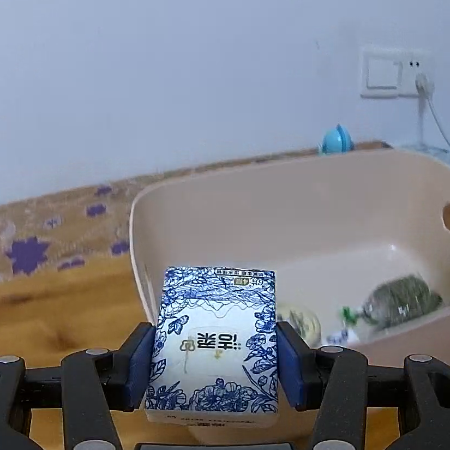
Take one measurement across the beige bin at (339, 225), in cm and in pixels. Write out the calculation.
Real size ≈ 16.3 cm
Edge pixels: (321, 322), (352, 153)
Size in pixels = √((352 - 321)² + (322 - 153)²) = 172 px
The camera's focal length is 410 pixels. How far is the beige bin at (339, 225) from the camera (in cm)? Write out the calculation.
Depth = focal length × real size / size in pixels = 410 × 16.3 / 172 = 38.9 cm
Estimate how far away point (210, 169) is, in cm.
63.1
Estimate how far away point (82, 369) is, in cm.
9.2
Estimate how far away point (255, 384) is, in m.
0.13
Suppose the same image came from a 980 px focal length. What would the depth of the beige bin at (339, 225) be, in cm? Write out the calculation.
Depth = focal length × real size / size in pixels = 980 × 16.3 / 172 = 92.9 cm
